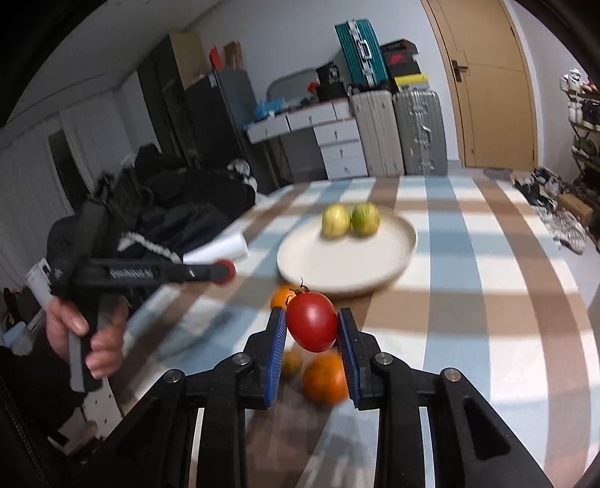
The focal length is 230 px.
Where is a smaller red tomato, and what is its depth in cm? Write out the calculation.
Position in the image: (311, 317)
Edge pixels: (311, 292), (311, 351)
Span in the image = 351 - 292 = 59 px
Real span ≈ 3.2 cm
Distance from the camera = focal length * real span / span in the image = 230 * 3.2 / 59 = 12.5 cm
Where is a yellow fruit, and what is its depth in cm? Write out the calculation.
Position in the image: (336, 221)
Edge pixels: (336, 204), (336, 237)
Span in the image = 237 - 204 = 33 px
Real span ≈ 5.2 cm
Distance from the camera = focal length * real span / span in the image = 230 * 5.2 / 33 = 36.2 cm
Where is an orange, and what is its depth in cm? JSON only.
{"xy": [323, 380], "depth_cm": 15.2}
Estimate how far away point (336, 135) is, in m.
1.599
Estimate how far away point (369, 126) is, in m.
1.458
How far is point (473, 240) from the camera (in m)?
0.274
